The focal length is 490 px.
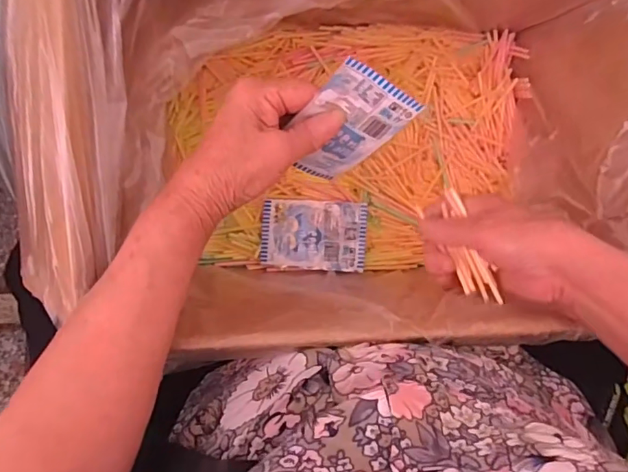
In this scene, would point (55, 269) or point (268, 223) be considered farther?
point (268, 223)

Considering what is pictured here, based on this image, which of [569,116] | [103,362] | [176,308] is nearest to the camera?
[103,362]

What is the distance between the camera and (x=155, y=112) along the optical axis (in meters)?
0.35

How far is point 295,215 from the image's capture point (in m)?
0.50

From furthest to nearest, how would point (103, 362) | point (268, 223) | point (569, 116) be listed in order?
point (268, 223)
point (569, 116)
point (103, 362)

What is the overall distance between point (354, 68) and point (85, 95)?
0.17 m

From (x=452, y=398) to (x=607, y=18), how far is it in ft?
1.01

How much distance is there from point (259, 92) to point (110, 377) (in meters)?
0.19

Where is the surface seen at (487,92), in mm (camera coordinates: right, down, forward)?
(186, -153, 521)

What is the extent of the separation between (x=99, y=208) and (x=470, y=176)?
0.37 meters

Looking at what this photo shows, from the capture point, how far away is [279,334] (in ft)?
1.06

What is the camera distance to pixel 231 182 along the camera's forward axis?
30.1cm

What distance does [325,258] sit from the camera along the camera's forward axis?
49.7cm

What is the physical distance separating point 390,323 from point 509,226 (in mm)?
109

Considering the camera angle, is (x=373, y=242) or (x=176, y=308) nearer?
(x=176, y=308)

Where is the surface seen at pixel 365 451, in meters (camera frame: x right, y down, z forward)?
(0.024, 0.103, 0.232)

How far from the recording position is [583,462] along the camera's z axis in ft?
0.73

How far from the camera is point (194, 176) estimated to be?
0.30 metres

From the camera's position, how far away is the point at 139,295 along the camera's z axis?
276 millimetres

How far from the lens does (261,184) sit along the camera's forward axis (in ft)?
1.02

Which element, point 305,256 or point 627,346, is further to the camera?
point 305,256

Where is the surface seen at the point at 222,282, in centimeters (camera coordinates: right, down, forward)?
(-7.7, 3.9, 40.7)

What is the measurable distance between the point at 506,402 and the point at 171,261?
0.22m
